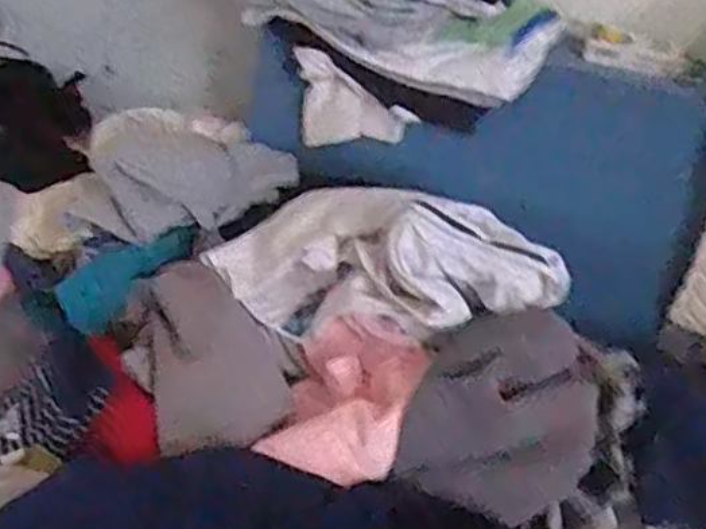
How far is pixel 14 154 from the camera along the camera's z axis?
1.390 metres

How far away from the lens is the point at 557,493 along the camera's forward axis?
68.3 cm

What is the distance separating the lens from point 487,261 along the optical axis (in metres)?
0.728

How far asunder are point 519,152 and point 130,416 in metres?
0.542

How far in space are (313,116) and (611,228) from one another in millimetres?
375

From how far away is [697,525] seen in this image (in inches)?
27.84

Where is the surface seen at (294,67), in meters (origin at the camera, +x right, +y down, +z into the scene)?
(-0.072, -0.240, 0.969)

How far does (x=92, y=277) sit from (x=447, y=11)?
1.634ft

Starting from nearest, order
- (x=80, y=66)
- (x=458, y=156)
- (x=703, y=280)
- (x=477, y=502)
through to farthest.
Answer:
(x=477, y=502)
(x=703, y=280)
(x=458, y=156)
(x=80, y=66)

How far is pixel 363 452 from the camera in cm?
68.4

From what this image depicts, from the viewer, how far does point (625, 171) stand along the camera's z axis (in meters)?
0.921

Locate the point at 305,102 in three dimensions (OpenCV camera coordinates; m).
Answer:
(-0.059, -0.199, 0.978)

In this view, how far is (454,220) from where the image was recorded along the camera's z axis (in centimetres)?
78.0

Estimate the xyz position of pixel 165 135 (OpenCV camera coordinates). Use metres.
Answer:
(-0.240, -0.165, 1.005)

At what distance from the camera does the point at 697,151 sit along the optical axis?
88.8cm

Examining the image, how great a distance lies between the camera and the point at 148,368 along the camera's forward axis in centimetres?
73.1

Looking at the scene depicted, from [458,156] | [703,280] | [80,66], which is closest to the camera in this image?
[703,280]

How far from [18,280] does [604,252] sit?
67.9 centimetres

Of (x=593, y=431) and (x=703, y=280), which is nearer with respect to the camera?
(x=593, y=431)

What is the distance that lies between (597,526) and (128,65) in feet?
3.531

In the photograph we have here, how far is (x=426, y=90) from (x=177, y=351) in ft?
1.351

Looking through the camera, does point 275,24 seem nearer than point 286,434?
No

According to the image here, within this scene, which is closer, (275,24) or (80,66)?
(275,24)
